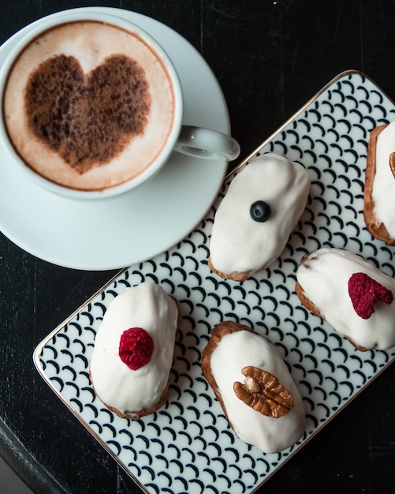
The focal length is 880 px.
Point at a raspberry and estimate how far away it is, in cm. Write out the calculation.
Location: (367, 293)
Opposite edges: (349, 278), (389, 305)
Size in pixels = √((389 − 349)² + (305 − 278)²) = 48 px
Real size ≈ 2.6 cm
Depth = focal length × real size ÷ size in pixels = 880 × 2.6 ÷ 48 = 47.7 cm
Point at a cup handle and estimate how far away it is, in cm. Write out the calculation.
Location: (206, 144)
Opposite edges: (178, 138), (239, 150)
Size in pixels = √((239 − 178)² + (150 − 138)²) = 62 px
Real size ≈ 3.0 cm
Depth = focal length × real size ÷ size in pixels = 880 × 3.0 ÷ 62 = 42.6 cm
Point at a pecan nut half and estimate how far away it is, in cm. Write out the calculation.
Location: (263, 392)
Opposite edges: (241, 372), (288, 410)
Size in pixels = √((288 − 241)² + (410 − 372)²) = 60 px
Real size ≈ 3.3 cm
Depth = focal length × real size ÷ size in pixels = 880 × 3.3 ÷ 60 = 48.4 cm
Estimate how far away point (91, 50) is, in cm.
43.1
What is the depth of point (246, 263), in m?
0.486
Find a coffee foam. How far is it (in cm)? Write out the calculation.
Location: (89, 58)
Opposite edges: (65, 24), (116, 185)
Size in pixels = √((116 − 65)² + (185 − 24)²) = 169 px
Real size ≈ 8.3 cm
Depth = focal length × real size ÷ size in pixels = 880 × 8.3 ÷ 169 = 43.2 cm
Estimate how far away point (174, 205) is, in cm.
47.5
